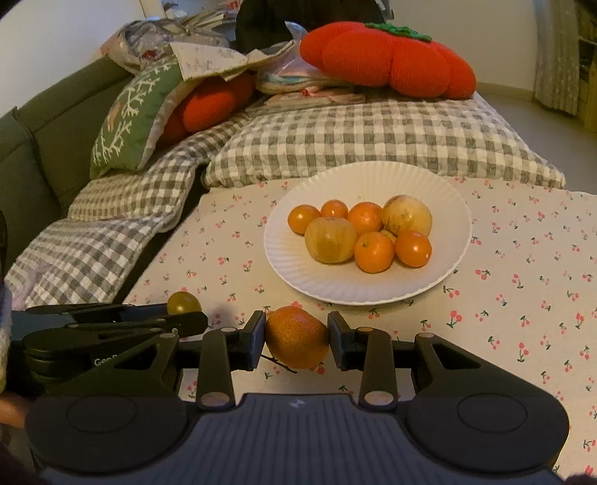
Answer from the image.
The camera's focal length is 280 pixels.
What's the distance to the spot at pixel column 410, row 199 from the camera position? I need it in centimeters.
24.0 centimeters.

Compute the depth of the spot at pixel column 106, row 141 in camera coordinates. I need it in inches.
18.8 inches.

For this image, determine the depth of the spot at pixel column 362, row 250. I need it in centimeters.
23.9 centimeters.

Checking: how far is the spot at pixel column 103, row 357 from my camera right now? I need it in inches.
4.3 inches.

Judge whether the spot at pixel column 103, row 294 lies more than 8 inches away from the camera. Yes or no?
Yes.

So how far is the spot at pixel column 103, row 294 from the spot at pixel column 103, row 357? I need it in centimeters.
26.9 centimeters.

